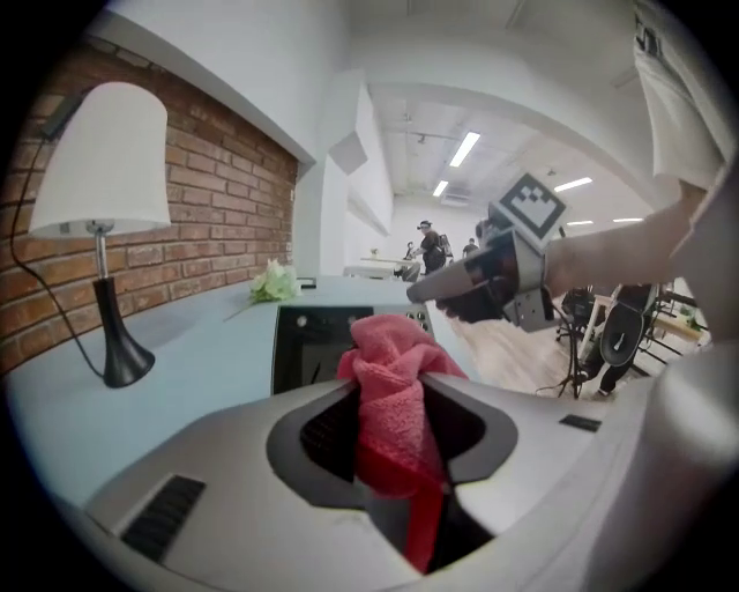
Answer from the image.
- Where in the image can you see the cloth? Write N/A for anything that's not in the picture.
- (396, 386)
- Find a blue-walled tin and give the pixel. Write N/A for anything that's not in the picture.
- N/A
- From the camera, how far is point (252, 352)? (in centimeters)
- 23.4 centimetres
